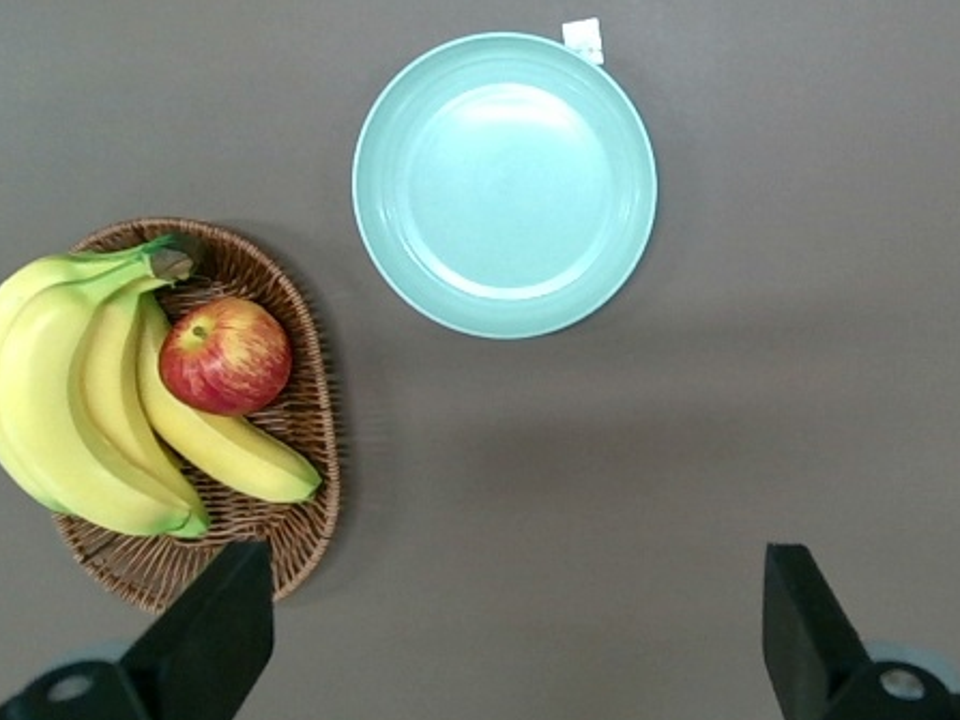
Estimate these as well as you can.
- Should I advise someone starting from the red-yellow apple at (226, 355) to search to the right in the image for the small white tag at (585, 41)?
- Yes.
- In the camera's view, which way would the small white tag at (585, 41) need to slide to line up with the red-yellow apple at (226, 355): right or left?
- Left.
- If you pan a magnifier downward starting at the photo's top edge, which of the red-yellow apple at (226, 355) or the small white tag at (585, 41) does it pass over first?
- The small white tag.
